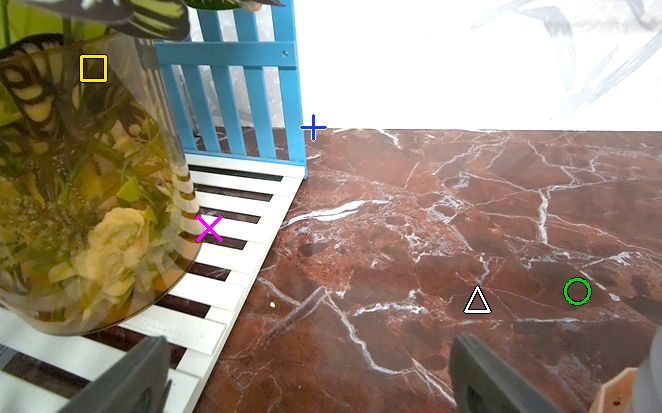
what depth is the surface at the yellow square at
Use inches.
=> 5.5
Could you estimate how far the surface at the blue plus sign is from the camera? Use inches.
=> 19.1
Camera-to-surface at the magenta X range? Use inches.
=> 10.6
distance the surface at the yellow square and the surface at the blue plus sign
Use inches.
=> 14.3
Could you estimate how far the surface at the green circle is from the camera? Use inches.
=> 9.7
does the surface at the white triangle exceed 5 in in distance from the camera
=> yes
